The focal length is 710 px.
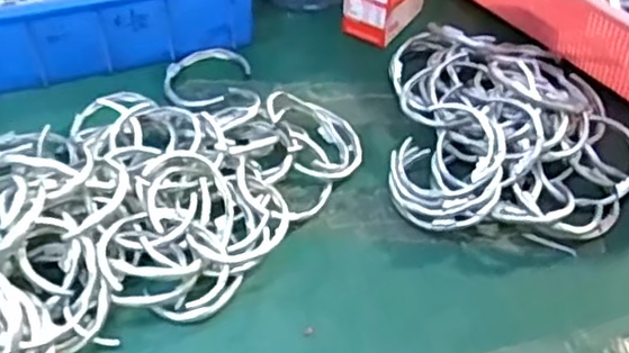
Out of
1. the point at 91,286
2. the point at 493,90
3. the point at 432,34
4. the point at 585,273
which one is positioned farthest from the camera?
the point at 432,34

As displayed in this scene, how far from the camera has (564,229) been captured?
1.376 ft

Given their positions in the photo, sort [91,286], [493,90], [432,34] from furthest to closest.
[432,34] → [493,90] → [91,286]

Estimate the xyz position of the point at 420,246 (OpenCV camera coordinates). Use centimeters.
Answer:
(6.3, 4.2, 42.6)

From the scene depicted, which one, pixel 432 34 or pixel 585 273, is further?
pixel 432 34

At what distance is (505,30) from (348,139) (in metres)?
0.18

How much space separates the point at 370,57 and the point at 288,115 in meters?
0.12

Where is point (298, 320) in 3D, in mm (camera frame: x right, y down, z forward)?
(-9, 78, 390)

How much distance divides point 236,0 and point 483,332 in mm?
286

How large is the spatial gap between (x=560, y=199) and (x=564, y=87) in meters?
0.09

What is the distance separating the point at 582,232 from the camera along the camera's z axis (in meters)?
0.42

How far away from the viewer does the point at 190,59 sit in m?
0.53

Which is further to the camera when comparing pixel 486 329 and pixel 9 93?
pixel 9 93

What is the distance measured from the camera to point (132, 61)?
0.52 m

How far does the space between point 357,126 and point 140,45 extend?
0.17m

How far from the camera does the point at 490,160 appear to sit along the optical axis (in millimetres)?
423

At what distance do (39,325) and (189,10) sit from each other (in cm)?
25.1

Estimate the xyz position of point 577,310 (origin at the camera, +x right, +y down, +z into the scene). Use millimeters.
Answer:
(149, 76, 403)

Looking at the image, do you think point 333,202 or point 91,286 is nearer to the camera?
point 91,286

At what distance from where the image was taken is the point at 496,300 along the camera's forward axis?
40.6 cm

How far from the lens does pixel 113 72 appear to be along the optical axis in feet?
1.70

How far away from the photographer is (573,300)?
0.41 metres

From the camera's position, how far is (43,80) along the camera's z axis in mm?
502
